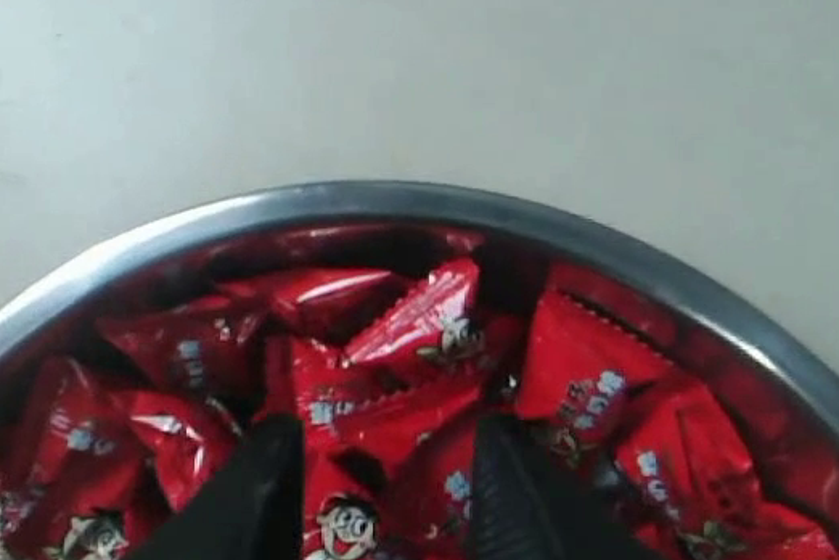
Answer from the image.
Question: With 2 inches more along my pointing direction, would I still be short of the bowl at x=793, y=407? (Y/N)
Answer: N

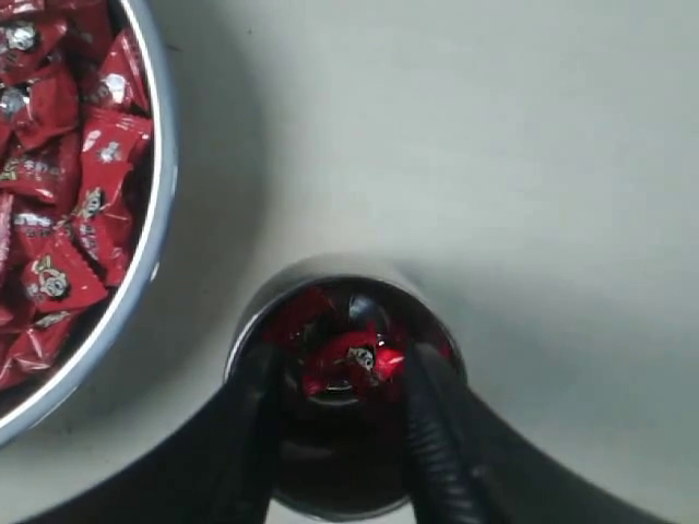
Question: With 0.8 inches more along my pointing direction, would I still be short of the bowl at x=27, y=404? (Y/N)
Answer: Y

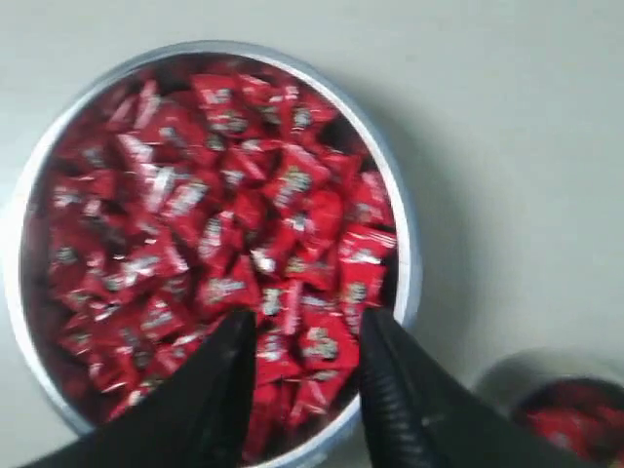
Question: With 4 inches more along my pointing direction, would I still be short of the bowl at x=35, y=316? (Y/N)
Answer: Y

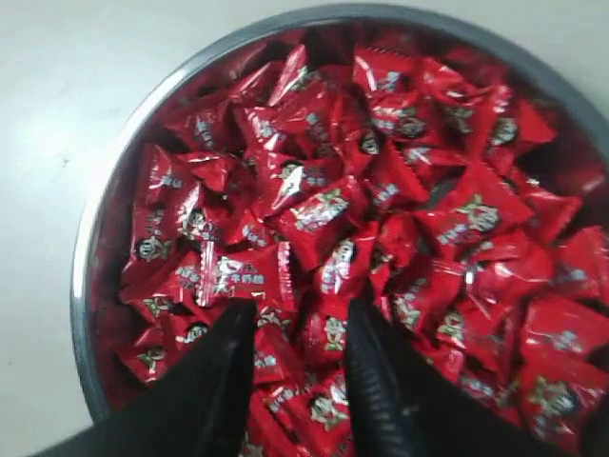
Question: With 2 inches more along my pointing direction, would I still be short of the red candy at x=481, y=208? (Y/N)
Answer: Y

